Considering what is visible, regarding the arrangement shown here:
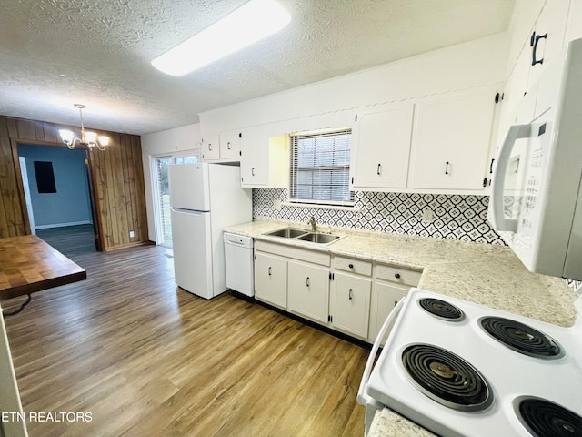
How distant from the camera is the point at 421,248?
2.09m

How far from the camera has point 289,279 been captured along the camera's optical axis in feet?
8.20

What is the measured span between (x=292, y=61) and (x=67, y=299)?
3.77 metres

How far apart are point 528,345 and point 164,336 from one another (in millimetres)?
2611

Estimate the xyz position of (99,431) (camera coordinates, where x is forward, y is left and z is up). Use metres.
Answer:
(1.42, 1.15, -1.28)

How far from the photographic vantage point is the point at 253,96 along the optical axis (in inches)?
111

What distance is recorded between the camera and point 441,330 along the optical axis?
0.89 meters

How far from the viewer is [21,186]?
13.1 feet

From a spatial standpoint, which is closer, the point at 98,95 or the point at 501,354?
the point at 501,354

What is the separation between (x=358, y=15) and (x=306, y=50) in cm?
48

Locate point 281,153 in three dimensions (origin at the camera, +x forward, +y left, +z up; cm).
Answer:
(296, 12, 82)

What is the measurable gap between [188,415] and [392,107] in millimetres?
2728

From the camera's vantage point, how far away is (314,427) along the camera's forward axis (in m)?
1.47

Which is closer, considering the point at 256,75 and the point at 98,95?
the point at 256,75

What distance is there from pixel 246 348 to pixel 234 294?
43.2 inches

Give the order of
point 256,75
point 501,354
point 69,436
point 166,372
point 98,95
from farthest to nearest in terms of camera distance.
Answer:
point 98,95 → point 256,75 → point 166,372 → point 69,436 → point 501,354

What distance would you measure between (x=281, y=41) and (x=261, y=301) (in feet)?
8.51

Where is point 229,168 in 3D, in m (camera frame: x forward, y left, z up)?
(3.05, 0.79, 0.64)

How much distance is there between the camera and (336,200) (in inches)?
109

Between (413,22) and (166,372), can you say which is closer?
(413,22)

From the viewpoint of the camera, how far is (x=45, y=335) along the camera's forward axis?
227cm

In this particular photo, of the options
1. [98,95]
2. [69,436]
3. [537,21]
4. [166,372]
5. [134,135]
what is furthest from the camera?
[134,135]

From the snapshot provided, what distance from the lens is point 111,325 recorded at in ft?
8.00
